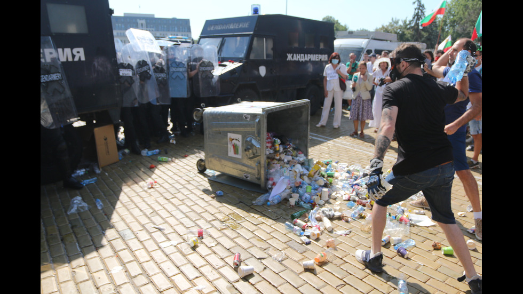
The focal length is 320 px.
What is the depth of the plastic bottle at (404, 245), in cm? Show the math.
Edge pixels: (394, 249), (414, 240)
True size ≈ 24.1 cm
Apparent size = √((414 - 394)² + (249 - 240)²) = 22 px
Distance = focal length × true size / apparent size = 320 × 24.1 / 22 = 350.5 cm
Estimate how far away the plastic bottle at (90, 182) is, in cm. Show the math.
Edge pixels: (82, 183), (97, 178)
True size ≈ 26.3 cm
Apparent size = √((97 - 82)² + (183 - 178)²) = 16 px
Distance = focal length × true size / apparent size = 320 × 26.3 / 16 = 526.0 cm
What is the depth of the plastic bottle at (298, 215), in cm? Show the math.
Edge pixels: (290, 217), (308, 210)
True size ≈ 24.8 cm
Apparent size = √((308 - 290)² + (217 - 210)²) = 19 px
Distance = focal length × true size / apparent size = 320 × 24.8 / 19 = 417.7 cm
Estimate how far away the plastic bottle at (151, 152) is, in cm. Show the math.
Edge pixels: (140, 152), (159, 152)
True size ≈ 39.6 cm
Apparent size = 159 - 140 = 19 px
Distance = focal length × true size / apparent size = 320 × 39.6 / 19 = 666.9 cm
